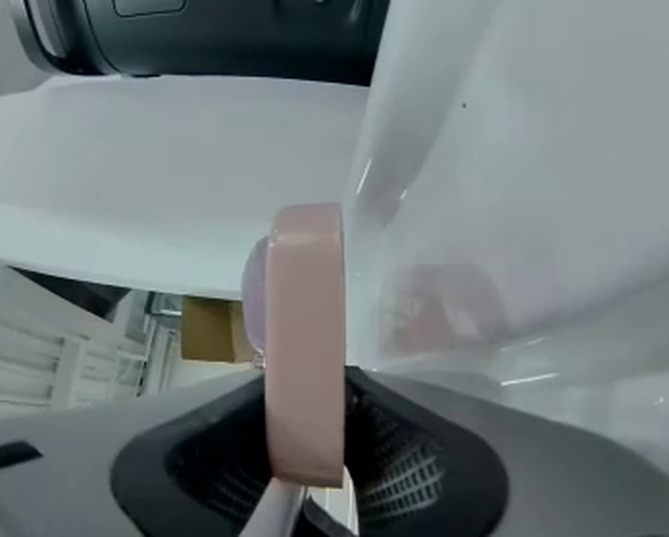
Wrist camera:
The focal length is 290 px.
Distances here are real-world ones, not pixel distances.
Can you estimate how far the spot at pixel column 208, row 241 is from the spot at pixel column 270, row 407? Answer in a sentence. The Euclidean distance from the spot at pixel column 270, row 407 to the spot at pixel column 208, row 241 measures 23.0 cm.
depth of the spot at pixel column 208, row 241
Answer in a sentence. Along the camera's viewing axis, the spot at pixel column 208, row 241 is 27.8 cm out.
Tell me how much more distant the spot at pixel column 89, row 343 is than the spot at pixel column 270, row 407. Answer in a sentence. The difference in camera distance, the spot at pixel column 89, row 343 minus the spot at pixel column 270, row 407, is 198.4 cm.
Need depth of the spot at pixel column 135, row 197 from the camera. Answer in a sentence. The spot at pixel column 135, row 197 is at a depth of 24.8 cm.
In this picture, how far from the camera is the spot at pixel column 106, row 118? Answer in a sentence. From the lens, the spot at pixel column 106, row 118 is about 28.4 cm away.
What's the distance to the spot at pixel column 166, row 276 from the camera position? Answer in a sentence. From the viewpoint of this photo, the spot at pixel column 166, row 276 is 37.2 cm away.
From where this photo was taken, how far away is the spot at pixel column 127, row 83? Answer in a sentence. The spot at pixel column 127, row 83 is at a depth of 31.8 cm.
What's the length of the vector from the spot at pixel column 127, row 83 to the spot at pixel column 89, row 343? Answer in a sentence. The spot at pixel column 127, row 83 and the spot at pixel column 89, row 343 are 272.1 cm apart.
